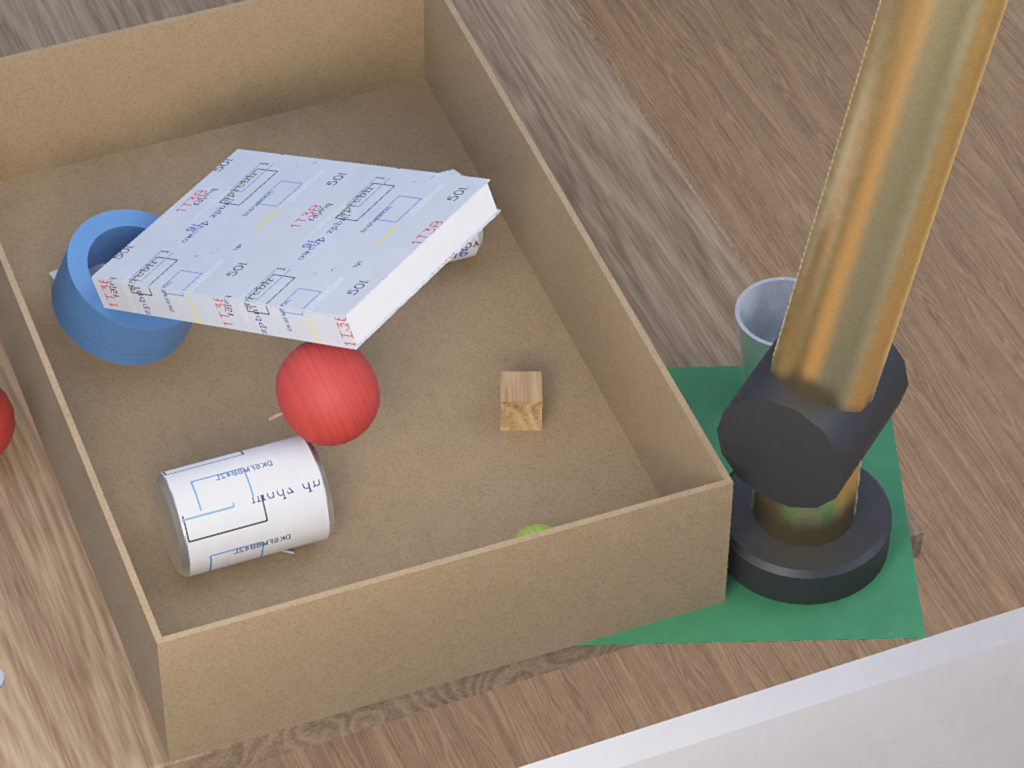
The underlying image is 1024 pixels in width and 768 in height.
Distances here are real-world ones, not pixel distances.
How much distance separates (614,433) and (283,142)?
1.334 feet

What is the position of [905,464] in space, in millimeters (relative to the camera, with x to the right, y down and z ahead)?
(427, 87, 3765)

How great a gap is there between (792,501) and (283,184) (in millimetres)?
453

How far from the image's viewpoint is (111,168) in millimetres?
2708

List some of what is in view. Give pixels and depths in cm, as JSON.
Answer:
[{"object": "can", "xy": [243, 505], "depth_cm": 236.3}, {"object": "book", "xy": [297, 246], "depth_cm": 242.5}]

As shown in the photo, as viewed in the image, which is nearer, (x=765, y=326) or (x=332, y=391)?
(x=332, y=391)

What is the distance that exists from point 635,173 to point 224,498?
1.696 feet

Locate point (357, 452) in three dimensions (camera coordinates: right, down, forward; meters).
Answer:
(-0.111, 0.049, 2.493)

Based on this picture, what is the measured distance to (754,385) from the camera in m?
2.304

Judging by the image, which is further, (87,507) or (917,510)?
(917,510)

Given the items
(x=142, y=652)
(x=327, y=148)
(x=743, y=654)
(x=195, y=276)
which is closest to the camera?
(x=142, y=652)

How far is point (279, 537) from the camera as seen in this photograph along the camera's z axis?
2.379 metres

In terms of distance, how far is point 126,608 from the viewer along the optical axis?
2.303 m

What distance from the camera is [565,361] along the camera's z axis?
256.0cm

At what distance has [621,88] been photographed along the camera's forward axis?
9.135ft

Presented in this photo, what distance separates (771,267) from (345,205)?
5.205ft

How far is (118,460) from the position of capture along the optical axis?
248.6 centimetres

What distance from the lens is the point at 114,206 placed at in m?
2.677
